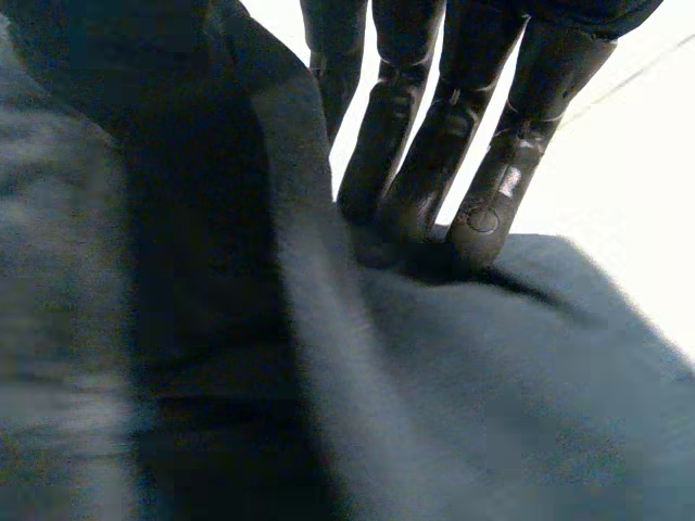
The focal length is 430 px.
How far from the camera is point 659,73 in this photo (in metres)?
0.72

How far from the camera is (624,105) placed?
2.471ft

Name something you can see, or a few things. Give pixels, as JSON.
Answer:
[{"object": "cloth", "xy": [489, 380]}]

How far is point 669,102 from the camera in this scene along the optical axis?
698 mm

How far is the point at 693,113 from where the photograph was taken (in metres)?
0.66

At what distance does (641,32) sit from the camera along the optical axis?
2.259 ft

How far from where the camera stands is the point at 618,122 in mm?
752

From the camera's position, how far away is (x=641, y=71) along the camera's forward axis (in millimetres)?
742
